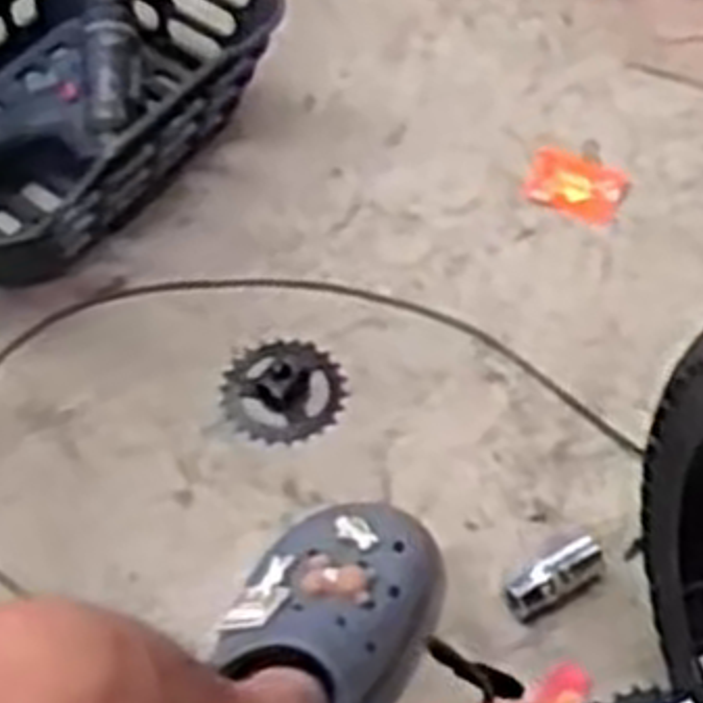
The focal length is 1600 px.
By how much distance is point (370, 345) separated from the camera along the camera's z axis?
1167mm

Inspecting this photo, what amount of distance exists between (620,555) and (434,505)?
128mm

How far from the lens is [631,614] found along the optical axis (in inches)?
41.24

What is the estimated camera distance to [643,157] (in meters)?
1.269

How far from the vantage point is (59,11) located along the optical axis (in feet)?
4.325

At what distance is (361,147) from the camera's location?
4.177ft

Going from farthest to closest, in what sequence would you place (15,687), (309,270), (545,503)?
(309,270) → (545,503) → (15,687)

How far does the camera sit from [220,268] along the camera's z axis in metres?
1.215

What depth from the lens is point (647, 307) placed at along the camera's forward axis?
1178 mm

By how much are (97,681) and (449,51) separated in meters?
0.896

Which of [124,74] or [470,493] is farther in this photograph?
[124,74]

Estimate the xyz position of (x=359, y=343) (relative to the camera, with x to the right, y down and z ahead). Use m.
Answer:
(0.006, -0.006, 1.169)

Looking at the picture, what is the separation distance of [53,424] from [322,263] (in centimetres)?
23.3

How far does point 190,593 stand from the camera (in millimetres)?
1045

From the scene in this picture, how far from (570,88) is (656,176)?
0.369 ft

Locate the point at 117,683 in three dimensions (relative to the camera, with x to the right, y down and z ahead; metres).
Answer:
(-0.078, 0.111, 0.549)

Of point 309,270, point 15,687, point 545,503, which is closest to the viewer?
point 15,687

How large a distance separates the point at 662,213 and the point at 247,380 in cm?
35.4

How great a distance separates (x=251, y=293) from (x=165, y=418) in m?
0.130

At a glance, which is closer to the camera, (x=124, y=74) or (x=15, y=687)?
(x=15, y=687)

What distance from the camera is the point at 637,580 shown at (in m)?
1.059

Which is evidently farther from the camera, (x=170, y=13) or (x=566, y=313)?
(x=170, y=13)

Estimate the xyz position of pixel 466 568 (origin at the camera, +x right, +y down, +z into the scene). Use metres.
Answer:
(0.075, 0.142, 1.060)
